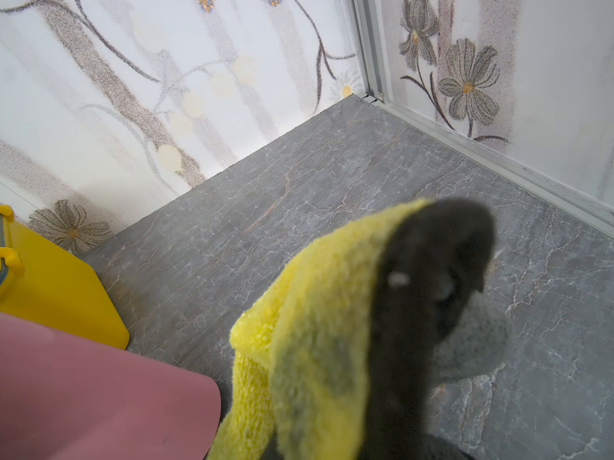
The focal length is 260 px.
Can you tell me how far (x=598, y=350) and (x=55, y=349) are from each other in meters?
0.305

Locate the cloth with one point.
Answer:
(313, 319)

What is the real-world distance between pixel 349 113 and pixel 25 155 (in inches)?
19.17

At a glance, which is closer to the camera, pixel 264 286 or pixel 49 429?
pixel 49 429

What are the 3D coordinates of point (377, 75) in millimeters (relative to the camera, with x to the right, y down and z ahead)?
(132, -266, 464)

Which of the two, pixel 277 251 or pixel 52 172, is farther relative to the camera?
pixel 52 172

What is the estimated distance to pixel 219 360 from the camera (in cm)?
25.2

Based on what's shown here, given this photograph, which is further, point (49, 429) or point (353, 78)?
point (353, 78)

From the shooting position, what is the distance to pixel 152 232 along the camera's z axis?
44.1cm

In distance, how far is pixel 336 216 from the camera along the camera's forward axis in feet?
1.018

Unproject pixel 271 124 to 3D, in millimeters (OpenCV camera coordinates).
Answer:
(-61, -179, 469)

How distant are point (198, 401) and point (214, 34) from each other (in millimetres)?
423

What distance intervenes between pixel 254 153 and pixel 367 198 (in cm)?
25.9

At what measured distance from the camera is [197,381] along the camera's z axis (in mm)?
212

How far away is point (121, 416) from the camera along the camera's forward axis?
0.487 feet

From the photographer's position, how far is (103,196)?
0.459 metres

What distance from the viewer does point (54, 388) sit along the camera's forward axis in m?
0.126

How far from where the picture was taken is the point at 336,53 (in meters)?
0.432
